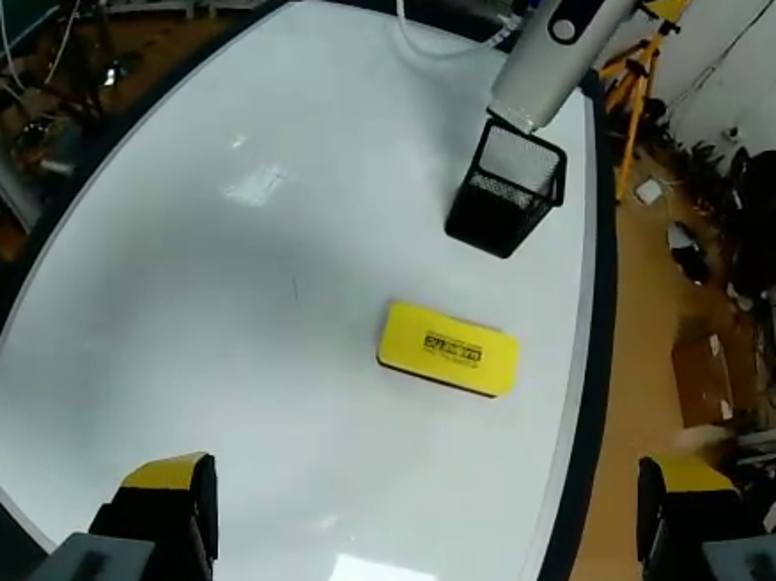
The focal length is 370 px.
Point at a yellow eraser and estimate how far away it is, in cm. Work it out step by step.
Pixel: (436, 346)
Edge pixels: (385, 331), (514, 369)
Apparent size = √((514 - 385)² + (369 - 331)²) = 134 px
Physical size ≈ 10.6 cm
Distance = focal length × physical size / apparent size = 370 × 10.6 / 134 = 29.3 cm
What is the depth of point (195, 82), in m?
0.374
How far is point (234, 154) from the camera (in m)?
0.342
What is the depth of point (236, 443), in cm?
24.3
